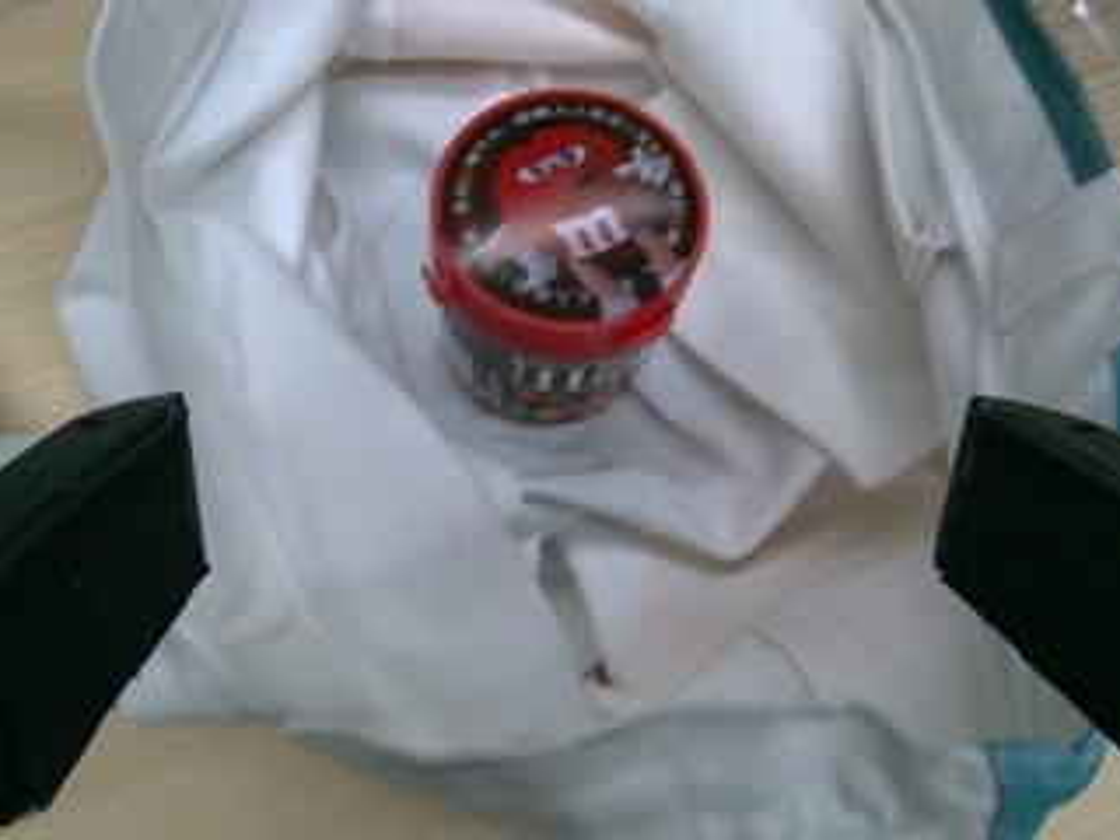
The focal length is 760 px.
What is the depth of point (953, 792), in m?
0.12
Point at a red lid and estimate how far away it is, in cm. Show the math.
Pixel: (568, 194)
Edge pixels: (431, 218), (703, 231)
Apparent size = sqrt((703 - 431)^2 + (231 - 218)^2) = 272 px
True size: about 6.2 cm
Depth = focal length * true size / apparent size = 760 * 6.2 / 272 = 17.3 cm
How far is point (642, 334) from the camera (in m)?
0.17
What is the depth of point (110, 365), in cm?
23.1
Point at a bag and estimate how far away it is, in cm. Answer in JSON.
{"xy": [610, 621], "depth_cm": 20.7}
